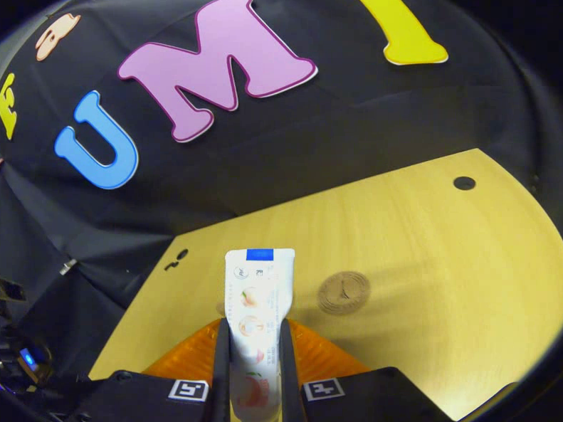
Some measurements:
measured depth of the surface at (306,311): 343 mm
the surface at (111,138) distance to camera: 465 mm
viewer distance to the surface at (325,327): 299 mm
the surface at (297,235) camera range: 535 mm
